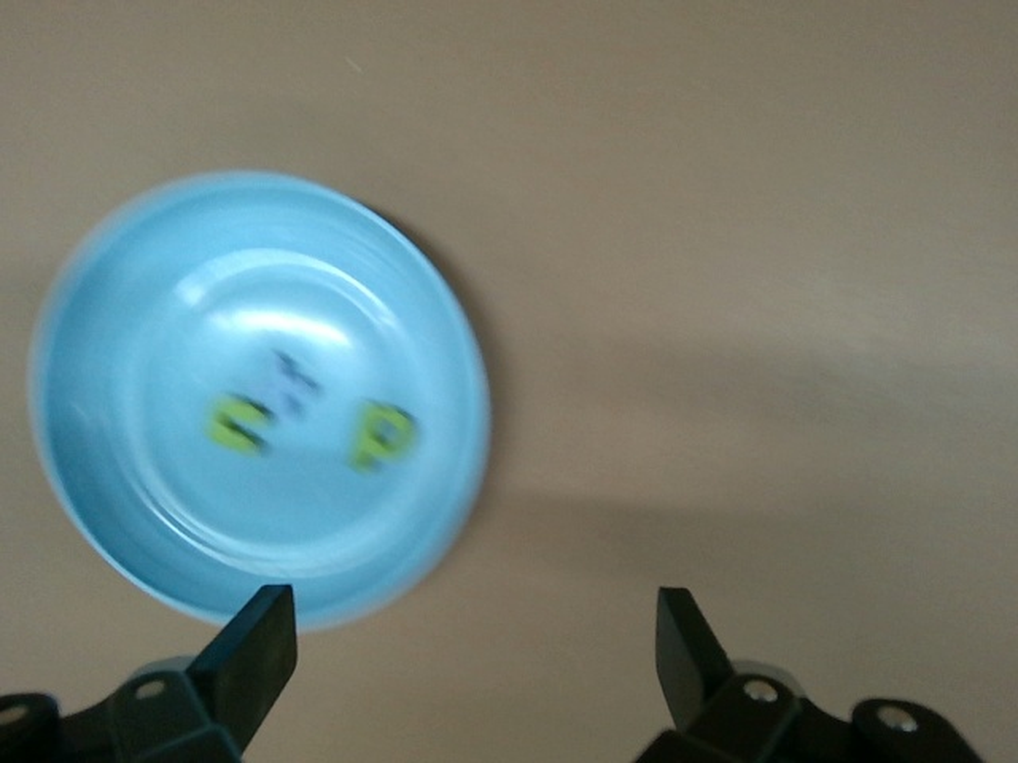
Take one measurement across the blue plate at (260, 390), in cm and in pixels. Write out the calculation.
Real size: about 20.1 cm
Edge pixels: (30, 382), (487, 414)
Apparent size = sqrt((487 - 30)^2 + (414 - 382)^2) = 458 px
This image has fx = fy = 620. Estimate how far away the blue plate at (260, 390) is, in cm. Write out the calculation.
Distance from the camera = focal length * real size / apparent size = 620 * 20.1 / 458 = 27.2 cm
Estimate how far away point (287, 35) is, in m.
0.275
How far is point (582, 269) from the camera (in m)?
0.282
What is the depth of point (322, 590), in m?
0.285
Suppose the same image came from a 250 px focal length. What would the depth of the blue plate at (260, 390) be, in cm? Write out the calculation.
Distance from the camera = focal length * real size / apparent size = 250 * 20.1 / 458 = 11.0 cm
